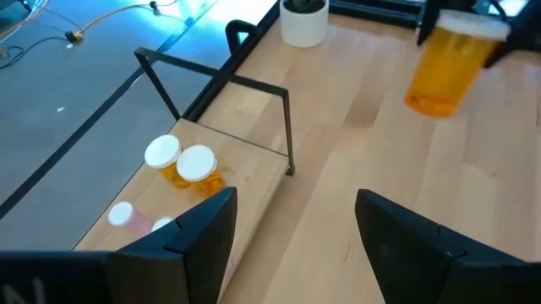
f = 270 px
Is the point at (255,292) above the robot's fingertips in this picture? no
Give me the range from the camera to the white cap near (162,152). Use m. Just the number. 0.327
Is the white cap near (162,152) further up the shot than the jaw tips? yes
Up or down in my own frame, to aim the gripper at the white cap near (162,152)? down
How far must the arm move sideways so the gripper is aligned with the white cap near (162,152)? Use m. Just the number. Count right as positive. -0.143
